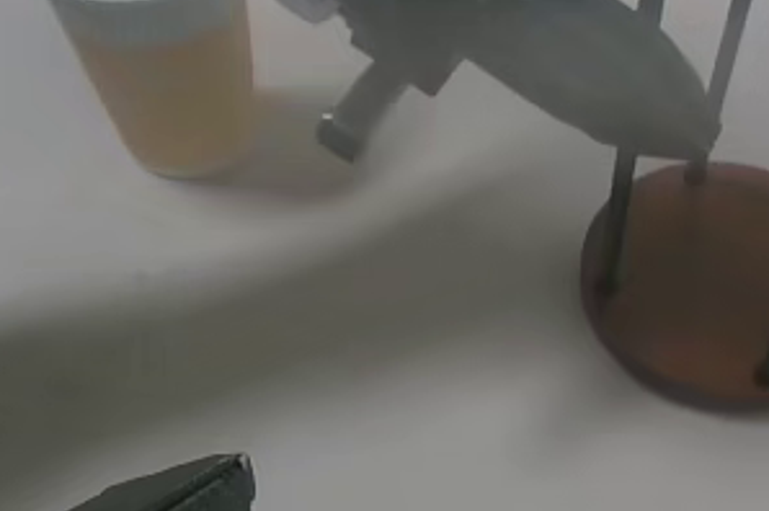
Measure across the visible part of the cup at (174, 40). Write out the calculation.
True size ~ 6.3 cm
Edge pixels: (95, 83), (245, 3)
Size in the image = sqrt((245 - 95)**2 + (83 - 3)**2) = 170 px
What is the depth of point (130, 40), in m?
0.349
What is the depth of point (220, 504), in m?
0.091
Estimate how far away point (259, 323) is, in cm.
36.4
